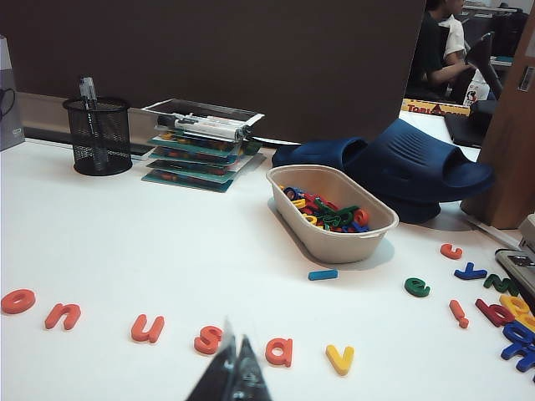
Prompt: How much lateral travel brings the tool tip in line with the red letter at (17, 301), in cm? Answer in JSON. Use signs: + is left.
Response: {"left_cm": 21.4}

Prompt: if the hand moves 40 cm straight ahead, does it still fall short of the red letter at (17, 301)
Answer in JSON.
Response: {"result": false}

